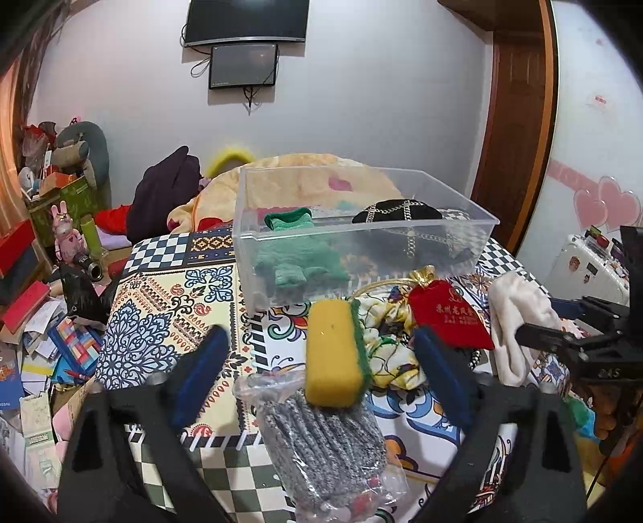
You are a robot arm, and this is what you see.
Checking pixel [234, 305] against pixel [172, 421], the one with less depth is pixel [172, 421].
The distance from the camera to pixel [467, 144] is 1.873 m.
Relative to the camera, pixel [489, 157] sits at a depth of 1.789 m.
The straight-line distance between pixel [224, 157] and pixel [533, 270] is 2.016 m.
